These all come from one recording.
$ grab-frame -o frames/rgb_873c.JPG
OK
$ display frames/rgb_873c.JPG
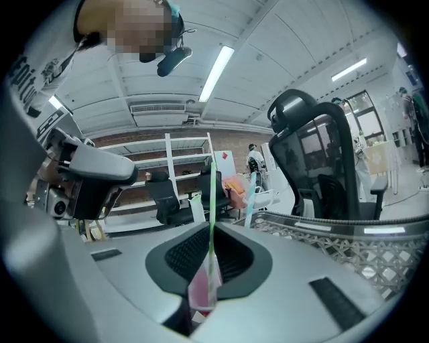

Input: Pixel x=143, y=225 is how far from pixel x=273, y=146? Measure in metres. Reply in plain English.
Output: Estimated: 2.95 metres.
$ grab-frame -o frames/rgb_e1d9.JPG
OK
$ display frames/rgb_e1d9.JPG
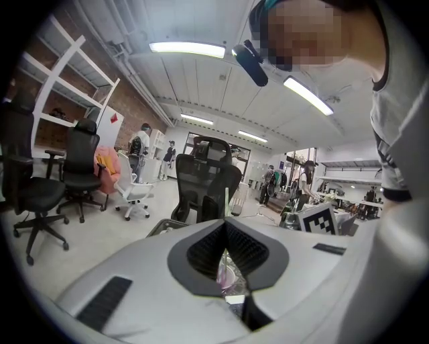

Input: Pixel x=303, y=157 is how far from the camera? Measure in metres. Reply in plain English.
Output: I'd estimate 3.88 metres.
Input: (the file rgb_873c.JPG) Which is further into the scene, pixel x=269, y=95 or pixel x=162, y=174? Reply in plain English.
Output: Pixel x=269, y=95.
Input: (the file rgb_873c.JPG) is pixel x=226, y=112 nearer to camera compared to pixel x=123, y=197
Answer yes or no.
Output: no
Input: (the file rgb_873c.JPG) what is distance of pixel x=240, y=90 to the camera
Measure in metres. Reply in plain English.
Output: Maybe 2.06 metres.
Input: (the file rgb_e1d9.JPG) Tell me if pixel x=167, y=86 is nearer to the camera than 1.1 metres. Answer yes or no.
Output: no
